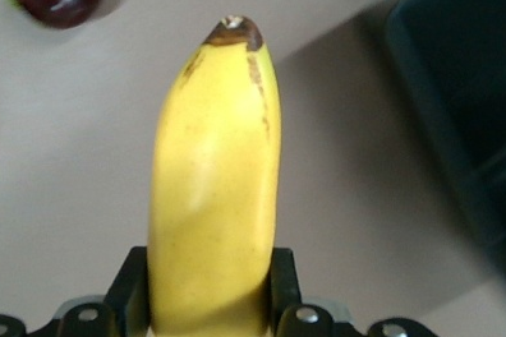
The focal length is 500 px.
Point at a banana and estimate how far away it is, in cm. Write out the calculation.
Position in the image: (217, 144)
Endpoints: (150, 208), (275, 214)
Apparent size = √((275 - 150)² + (214 - 208)²) = 125 px
Actual size ≈ 3.5 cm
Distance = focal length × actual size / apparent size = 500 × 3.5 / 125 = 14.0 cm
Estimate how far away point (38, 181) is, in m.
0.383
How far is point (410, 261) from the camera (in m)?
0.413
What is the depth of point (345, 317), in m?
0.129
